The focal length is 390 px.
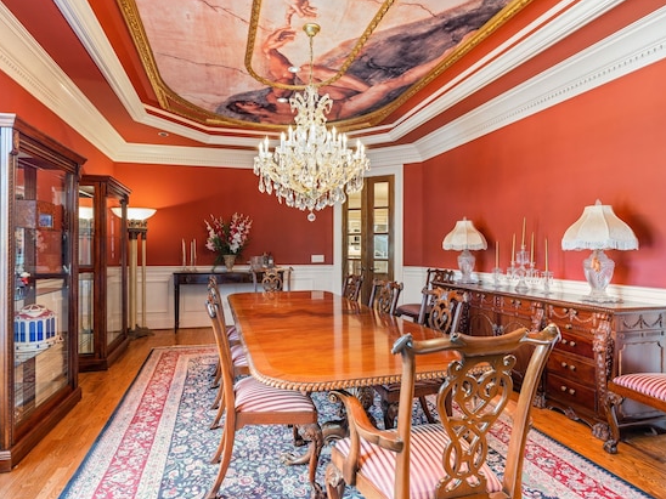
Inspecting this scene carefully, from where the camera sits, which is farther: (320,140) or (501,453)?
(320,140)

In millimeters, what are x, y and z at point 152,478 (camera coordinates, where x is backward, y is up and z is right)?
(-2021, -1210, -954)

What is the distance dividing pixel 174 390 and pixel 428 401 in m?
2.15

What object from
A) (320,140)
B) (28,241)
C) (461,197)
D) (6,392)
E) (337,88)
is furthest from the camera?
(461,197)

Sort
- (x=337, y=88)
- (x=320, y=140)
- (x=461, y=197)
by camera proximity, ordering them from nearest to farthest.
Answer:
(x=320, y=140), (x=337, y=88), (x=461, y=197)

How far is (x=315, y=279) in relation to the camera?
651cm

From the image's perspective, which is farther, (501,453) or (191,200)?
(191,200)

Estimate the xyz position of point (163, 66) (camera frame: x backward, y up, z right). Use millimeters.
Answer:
(-3552, 1704, -1578)

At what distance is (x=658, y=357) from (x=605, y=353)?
0.42 m

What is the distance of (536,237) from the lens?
12.8 feet

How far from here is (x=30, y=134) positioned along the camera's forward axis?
2.22m

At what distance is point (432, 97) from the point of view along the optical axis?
14.4 ft

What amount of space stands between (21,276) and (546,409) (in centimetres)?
381

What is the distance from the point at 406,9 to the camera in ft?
9.15

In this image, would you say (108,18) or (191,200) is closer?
(108,18)

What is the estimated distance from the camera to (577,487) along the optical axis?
206 centimetres

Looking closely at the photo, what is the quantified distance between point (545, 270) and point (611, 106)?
147 cm

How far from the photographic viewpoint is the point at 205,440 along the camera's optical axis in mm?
2460

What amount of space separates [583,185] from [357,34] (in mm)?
2251

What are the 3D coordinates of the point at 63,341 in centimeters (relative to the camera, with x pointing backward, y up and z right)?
(-289, -70, -206)

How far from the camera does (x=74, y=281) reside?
2.95 metres

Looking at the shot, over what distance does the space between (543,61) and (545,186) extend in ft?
3.63

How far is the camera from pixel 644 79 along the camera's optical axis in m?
2.91
